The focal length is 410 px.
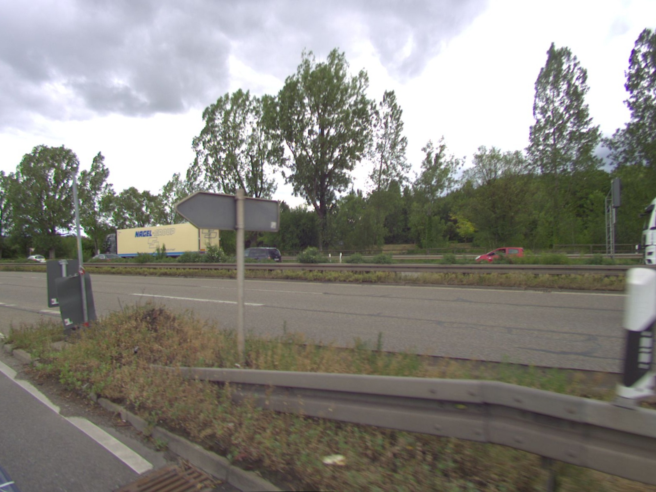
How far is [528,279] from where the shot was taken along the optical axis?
1405 cm

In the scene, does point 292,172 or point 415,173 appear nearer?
point 415,173

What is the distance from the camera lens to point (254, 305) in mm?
11043

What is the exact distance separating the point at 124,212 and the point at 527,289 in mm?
66898

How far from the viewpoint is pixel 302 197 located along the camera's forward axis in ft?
159

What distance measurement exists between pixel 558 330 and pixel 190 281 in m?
18.3

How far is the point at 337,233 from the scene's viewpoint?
4772cm

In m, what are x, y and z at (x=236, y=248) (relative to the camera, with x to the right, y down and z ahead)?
(-0.95, 0.03, 4.17)

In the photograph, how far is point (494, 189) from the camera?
128 ft

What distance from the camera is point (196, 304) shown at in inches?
446

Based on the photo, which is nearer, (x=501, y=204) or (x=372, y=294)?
(x=372, y=294)

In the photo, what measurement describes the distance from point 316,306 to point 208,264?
44.3ft

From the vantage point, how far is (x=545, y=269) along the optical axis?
46.0 feet

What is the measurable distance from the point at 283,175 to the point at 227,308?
34773 millimetres

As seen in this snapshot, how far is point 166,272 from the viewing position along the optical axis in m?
24.4

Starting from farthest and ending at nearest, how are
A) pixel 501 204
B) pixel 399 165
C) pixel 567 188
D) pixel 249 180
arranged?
pixel 249 180, pixel 399 165, pixel 501 204, pixel 567 188

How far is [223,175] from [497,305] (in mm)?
43813

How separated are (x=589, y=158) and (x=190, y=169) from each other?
48.6m

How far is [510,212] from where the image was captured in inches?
1541

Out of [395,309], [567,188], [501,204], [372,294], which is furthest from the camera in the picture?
[501,204]

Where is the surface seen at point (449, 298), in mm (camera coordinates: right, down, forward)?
(3483, 1479, 12086)

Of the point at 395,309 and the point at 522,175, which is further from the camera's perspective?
the point at 522,175

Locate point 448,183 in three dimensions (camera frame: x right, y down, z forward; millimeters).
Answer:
(12254, -6189, 42945)
